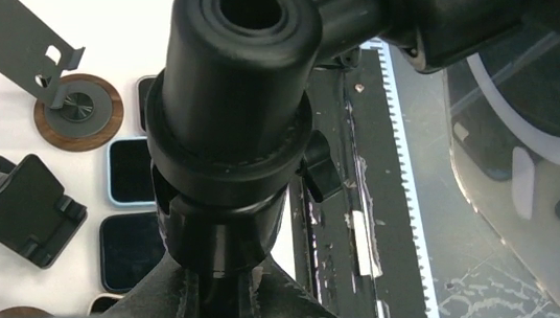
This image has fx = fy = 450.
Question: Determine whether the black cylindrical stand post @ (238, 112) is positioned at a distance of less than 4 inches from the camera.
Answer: yes

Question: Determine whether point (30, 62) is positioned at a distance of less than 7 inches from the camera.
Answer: no

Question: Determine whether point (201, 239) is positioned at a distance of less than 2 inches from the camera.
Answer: no

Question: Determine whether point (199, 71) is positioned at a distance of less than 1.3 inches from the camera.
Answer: no

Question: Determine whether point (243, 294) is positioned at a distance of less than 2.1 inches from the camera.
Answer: no

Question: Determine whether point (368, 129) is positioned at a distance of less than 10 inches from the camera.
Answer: no

